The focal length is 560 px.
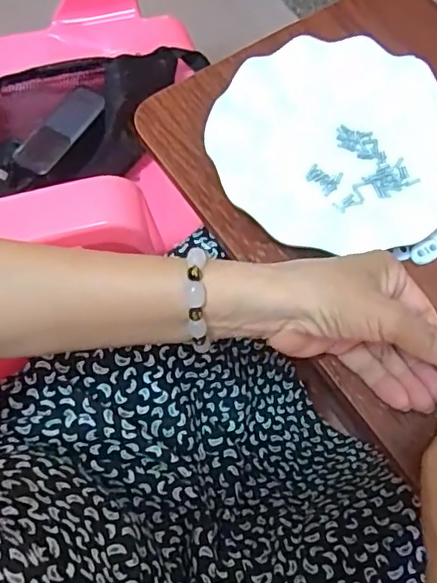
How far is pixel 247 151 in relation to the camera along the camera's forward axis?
0.415 meters

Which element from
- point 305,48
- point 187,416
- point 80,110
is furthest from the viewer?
point 80,110

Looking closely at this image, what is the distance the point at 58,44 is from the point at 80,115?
0.172 meters

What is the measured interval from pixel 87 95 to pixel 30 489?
49.5 cm

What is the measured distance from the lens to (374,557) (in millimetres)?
416

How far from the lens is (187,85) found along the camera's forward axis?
45.3cm

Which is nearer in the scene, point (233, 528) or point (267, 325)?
point (267, 325)

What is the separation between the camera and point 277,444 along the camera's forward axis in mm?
563

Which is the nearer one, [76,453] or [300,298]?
[300,298]

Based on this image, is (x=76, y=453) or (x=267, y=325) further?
(x=76, y=453)

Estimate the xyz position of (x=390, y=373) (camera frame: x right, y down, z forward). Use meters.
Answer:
(0.107, 0.051, 0.341)

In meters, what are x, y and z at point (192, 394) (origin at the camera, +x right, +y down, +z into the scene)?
(-0.023, 0.093, 0.505)

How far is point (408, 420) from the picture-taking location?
0.352 metres

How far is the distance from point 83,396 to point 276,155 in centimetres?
24.1

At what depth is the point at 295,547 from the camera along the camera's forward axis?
440 mm

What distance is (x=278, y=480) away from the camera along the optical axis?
528mm

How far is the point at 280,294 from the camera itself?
0.302 metres

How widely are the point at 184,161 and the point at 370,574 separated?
34.2cm

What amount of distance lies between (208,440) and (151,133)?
274 millimetres

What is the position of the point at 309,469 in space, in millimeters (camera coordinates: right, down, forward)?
(90, 176, 542)

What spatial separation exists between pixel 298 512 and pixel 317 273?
0.267m

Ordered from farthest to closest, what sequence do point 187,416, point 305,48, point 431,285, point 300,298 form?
point 187,416, point 305,48, point 431,285, point 300,298

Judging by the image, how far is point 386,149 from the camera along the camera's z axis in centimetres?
42.2
